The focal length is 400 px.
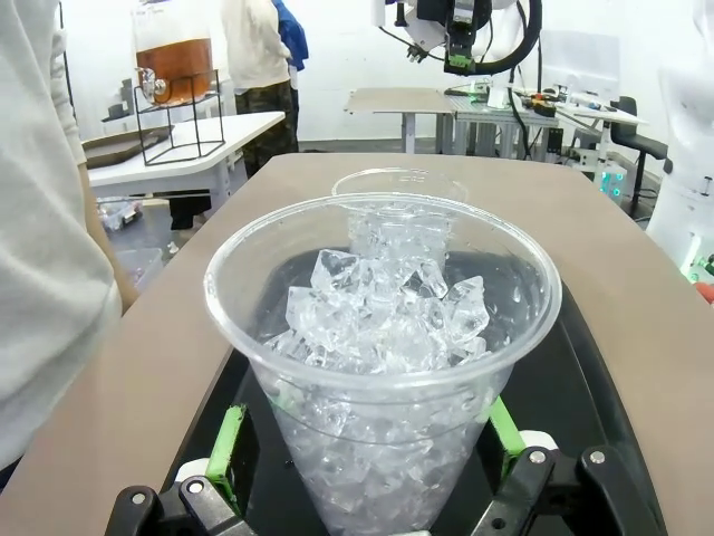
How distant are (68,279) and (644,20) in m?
4.605

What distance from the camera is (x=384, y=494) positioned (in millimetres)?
113

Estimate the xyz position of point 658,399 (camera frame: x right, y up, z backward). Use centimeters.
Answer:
(22.0, -8.2, -23.7)

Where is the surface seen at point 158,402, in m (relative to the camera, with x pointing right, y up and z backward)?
(-0.141, -0.078, -0.244)

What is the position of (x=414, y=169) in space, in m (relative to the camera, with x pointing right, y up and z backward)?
(0.081, 0.198, -0.642)

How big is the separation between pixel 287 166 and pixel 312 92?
143.40 inches

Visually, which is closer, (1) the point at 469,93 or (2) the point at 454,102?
(2) the point at 454,102

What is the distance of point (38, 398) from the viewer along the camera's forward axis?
0.271 meters

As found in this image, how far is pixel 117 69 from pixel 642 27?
5473 mm

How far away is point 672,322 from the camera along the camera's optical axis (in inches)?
12.18

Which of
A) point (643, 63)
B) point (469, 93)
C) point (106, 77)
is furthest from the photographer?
point (106, 77)

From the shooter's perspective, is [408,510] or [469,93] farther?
[469,93]

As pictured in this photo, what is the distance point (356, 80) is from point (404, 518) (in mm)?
4210

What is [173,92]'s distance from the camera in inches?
25.54

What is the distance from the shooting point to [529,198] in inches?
21.65

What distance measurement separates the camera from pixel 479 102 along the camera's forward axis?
2272 millimetres

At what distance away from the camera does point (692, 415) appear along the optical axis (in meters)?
0.219

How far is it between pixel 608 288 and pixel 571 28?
4230 mm

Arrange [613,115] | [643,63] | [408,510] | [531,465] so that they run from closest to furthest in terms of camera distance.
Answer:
[531,465] < [408,510] < [613,115] < [643,63]

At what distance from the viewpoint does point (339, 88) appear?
12.376 feet

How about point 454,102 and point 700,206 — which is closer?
point 700,206

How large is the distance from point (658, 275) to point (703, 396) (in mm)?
194

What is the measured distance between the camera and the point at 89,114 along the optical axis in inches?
141.28
